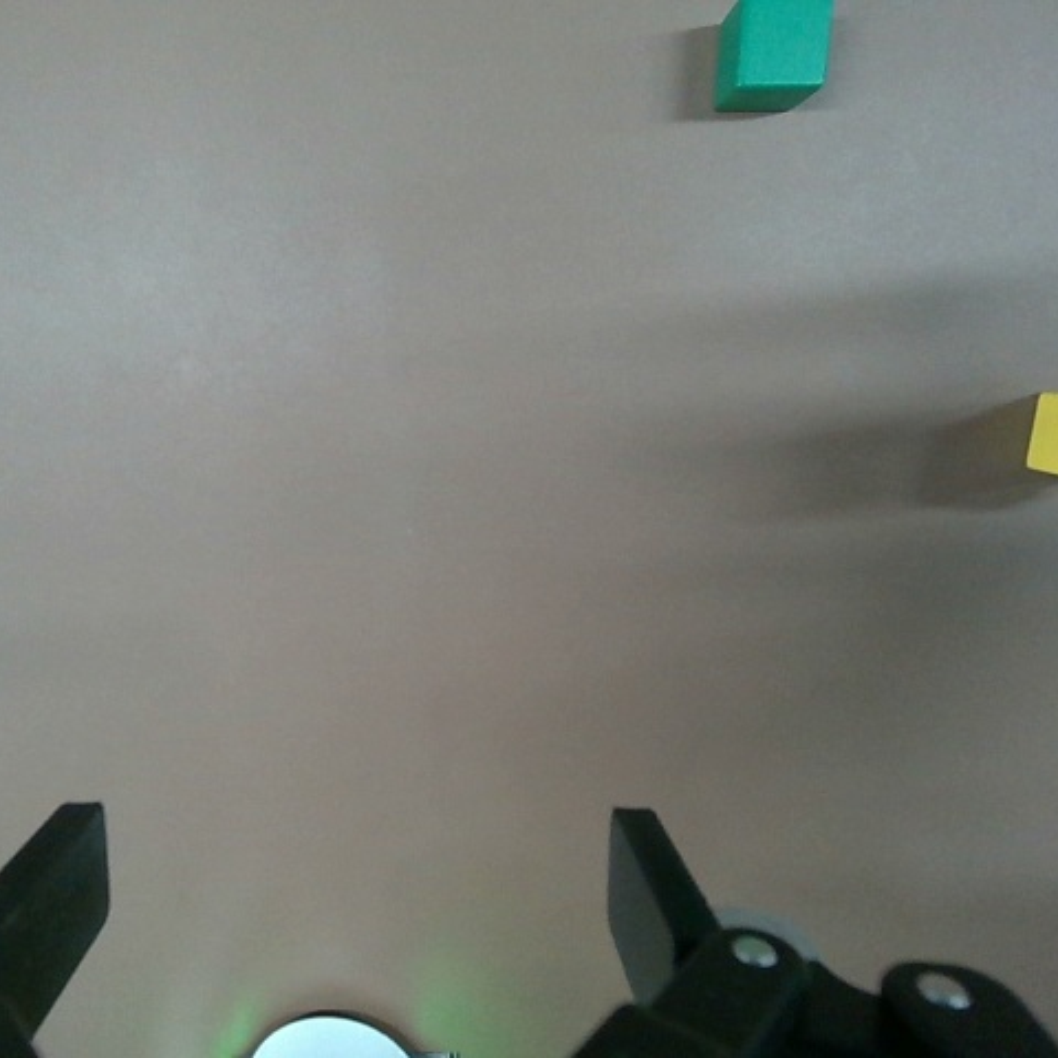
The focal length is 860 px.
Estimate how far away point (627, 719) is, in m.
0.618
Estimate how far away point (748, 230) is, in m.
0.541
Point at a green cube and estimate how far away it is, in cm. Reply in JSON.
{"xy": [774, 42], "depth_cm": 47.6}
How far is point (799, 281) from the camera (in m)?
0.545
